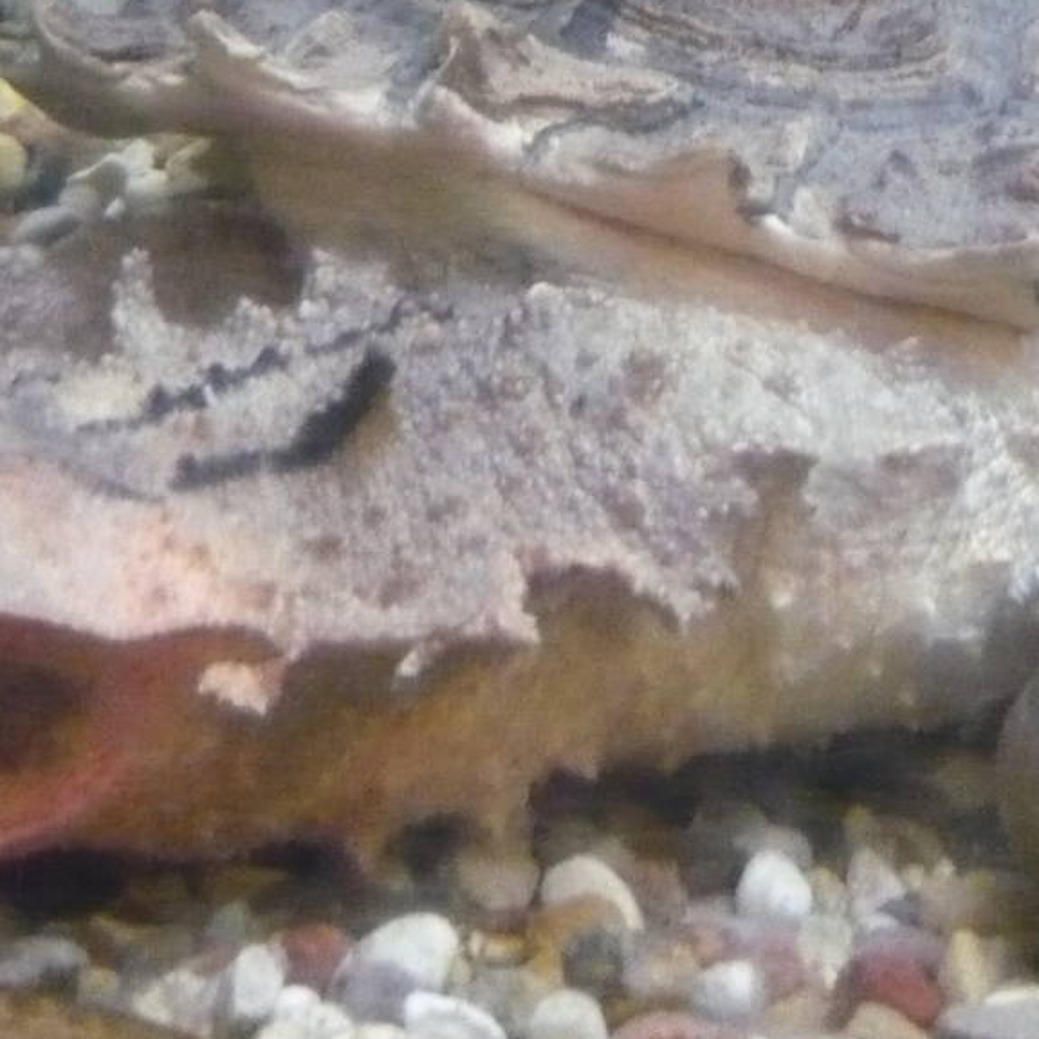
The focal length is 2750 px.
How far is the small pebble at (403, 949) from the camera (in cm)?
52.1
